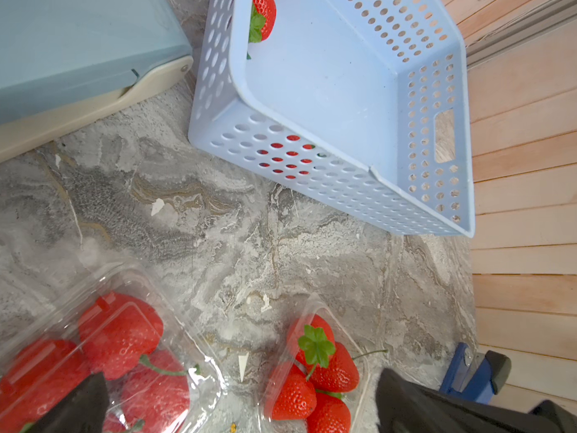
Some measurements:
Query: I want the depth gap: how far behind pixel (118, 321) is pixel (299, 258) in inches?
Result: 5.8
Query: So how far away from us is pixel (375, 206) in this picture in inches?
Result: 11.5
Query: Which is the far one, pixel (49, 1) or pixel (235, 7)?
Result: pixel (235, 7)
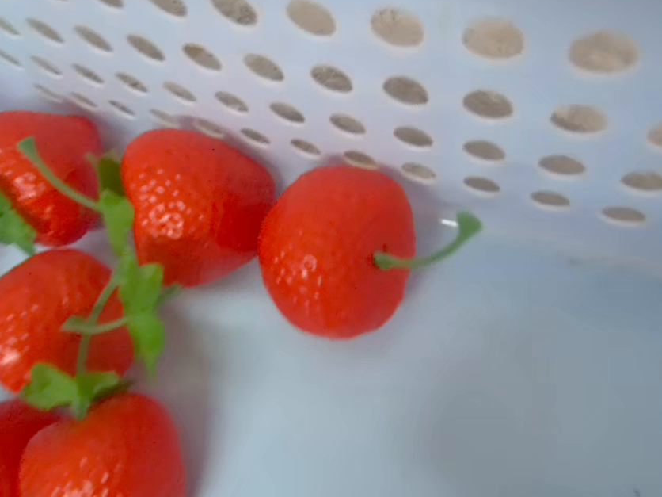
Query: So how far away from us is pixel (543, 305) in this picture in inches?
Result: 5.2
